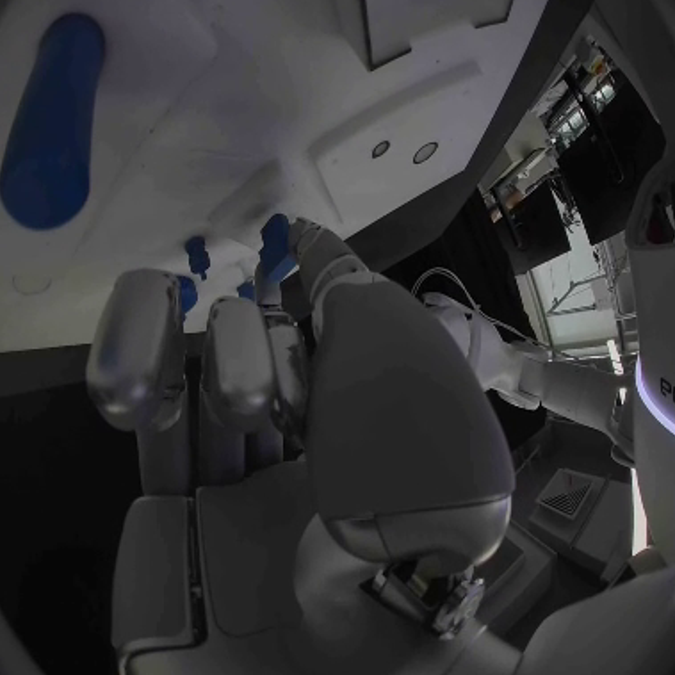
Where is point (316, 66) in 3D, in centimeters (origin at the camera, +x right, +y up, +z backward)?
(-0.7, 8.5, -7.0)

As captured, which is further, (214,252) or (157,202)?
(214,252)

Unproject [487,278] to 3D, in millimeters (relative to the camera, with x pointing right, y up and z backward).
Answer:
(912, 270, -1280)

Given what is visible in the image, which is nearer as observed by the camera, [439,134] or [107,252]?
[107,252]

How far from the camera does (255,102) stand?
72mm

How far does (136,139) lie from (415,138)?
157 mm

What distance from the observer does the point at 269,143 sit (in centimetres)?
9.6

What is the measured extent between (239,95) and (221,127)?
0.046 feet

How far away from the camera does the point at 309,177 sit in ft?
0.44

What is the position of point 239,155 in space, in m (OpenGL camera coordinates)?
(-0.045, 0.068, -0.093)

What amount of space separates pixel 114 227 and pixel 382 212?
240 millimetres

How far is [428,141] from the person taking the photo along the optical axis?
0.14 metres

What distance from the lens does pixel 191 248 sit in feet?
0.42

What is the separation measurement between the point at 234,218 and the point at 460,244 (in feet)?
4.89

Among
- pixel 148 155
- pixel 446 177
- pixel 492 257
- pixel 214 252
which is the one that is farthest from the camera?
pixel 492 257

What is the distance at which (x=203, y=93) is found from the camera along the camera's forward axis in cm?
5.7

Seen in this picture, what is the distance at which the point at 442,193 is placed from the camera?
29.1 centimetres

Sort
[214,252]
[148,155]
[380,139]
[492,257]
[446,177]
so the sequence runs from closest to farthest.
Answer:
[148,155], [380,139], [214,252], [446,177], [492,257]

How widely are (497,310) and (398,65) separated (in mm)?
1486

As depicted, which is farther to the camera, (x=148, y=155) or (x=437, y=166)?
(x=437, y=166)

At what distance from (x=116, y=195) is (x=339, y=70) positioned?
0.10 metres

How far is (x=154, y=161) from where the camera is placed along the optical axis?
67 mm

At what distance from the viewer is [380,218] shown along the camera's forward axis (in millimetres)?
259
